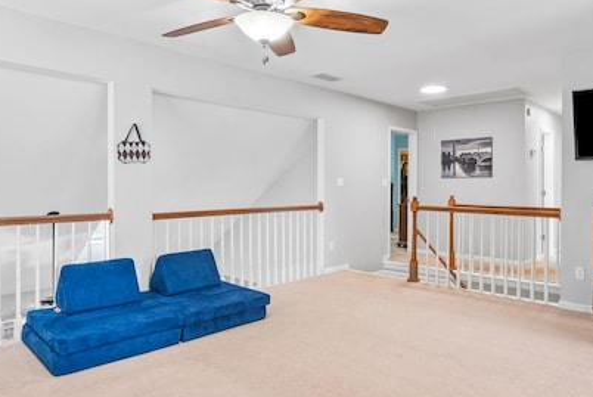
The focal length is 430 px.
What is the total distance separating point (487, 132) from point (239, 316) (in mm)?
5023

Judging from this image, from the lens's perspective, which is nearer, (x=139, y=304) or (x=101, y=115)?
(x=139, y=304)

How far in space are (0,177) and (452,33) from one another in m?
4.38

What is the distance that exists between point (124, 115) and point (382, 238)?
4.35 m

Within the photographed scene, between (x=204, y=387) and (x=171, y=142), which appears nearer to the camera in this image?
(x=204, y=387)

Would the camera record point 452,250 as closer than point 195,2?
No

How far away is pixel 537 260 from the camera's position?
681 centimetres

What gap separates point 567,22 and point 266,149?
11.9ft

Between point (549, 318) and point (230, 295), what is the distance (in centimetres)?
283

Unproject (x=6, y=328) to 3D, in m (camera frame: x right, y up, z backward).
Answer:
(-3.66, -1.63, -5.51)

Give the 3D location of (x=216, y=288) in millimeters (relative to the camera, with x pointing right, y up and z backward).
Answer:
(-724, -805, -3916)

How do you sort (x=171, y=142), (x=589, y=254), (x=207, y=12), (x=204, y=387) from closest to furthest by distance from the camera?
(x=204, y=387) < (x=207, y=12) < (x=589, y=254) < (x=171, y=142)

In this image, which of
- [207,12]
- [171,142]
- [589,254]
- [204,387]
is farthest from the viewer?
[171,142]

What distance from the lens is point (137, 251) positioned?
3.88 meters

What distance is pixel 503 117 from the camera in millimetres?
6467

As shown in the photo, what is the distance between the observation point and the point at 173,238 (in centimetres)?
472

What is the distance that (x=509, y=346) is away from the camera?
10.5ft

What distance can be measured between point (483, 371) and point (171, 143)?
12.4 feet

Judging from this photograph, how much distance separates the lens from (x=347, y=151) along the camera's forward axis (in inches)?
236

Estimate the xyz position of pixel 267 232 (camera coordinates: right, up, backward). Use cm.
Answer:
(-34, -39, -505)

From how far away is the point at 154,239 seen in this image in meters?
4.12

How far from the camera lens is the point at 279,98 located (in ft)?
16.6

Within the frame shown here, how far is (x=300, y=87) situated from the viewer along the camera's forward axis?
530 cm
